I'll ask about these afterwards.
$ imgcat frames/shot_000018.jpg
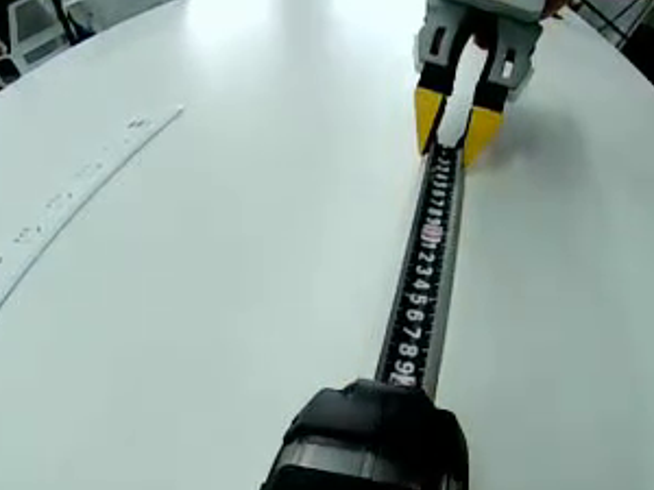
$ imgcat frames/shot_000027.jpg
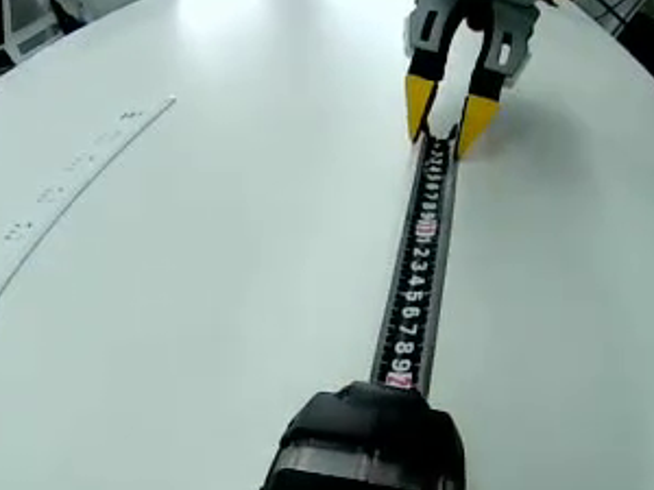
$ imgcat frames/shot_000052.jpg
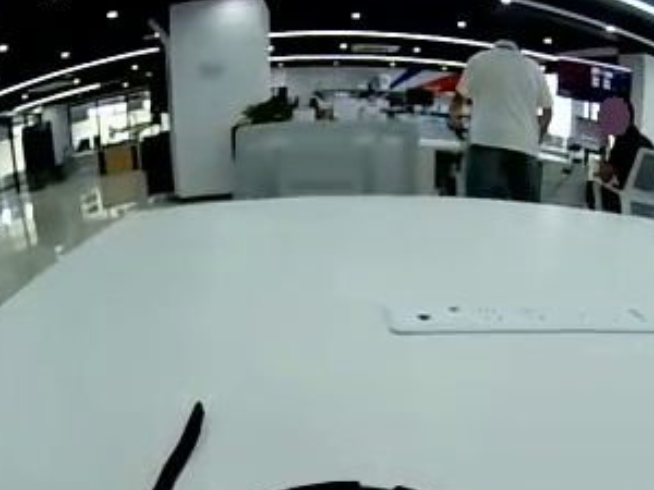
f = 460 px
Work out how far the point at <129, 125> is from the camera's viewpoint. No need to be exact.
572 centimeters
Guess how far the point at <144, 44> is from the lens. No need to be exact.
554 centimeters
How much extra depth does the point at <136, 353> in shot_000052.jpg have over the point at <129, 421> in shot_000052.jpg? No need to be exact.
8 centimeters
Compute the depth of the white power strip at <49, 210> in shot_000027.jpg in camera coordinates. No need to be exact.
31 centimeters
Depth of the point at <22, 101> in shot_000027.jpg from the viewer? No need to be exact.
56 centimeters
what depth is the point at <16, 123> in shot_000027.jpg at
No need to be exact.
49 centimeters
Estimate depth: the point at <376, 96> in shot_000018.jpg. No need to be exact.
43 centimeters
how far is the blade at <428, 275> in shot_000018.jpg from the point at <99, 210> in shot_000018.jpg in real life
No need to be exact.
24 centimeters
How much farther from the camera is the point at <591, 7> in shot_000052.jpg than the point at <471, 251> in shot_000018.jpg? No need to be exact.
419 centimeters
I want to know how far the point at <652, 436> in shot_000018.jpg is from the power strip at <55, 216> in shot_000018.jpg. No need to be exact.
41 centimeters
